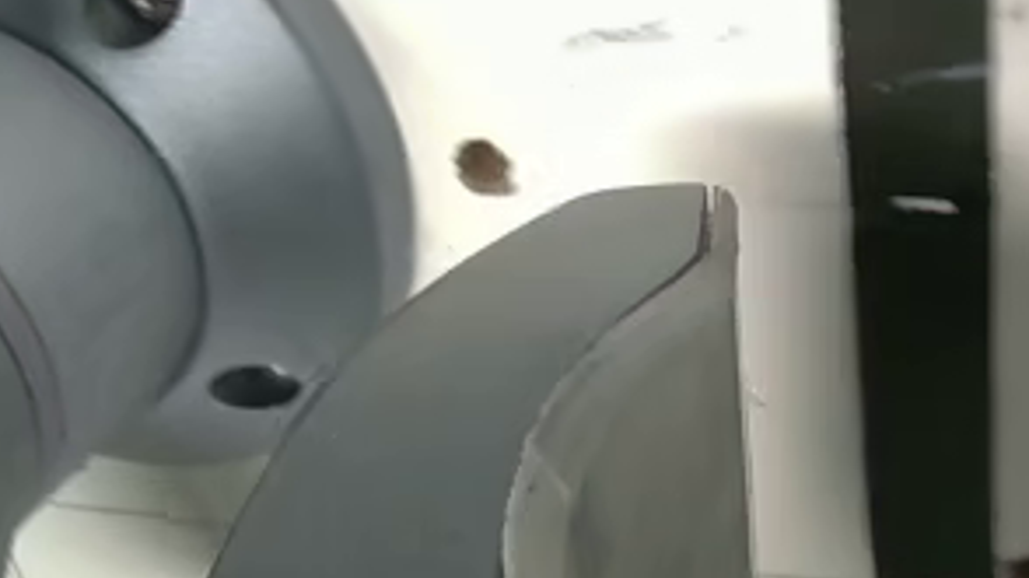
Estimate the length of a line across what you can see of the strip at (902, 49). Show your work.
Real size ≈ 1.9 cm
Endpoints: (837, 52), (987, 46)
Apparent size = sqrt((987 - 837)^2 + (52 - 46)^2) = 150 px
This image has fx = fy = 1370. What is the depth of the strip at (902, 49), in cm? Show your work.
Depth = focal length * real size / apparent size = 1370 * 1.9 / 150 = 17.4 cm
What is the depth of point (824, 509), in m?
0.21
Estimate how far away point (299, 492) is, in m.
0.09
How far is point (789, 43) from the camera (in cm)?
17.6
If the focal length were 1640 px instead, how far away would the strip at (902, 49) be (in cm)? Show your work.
Depth = focal length * real size / apparent size = 1640 * 1.9 / 150 = 20.8 cm
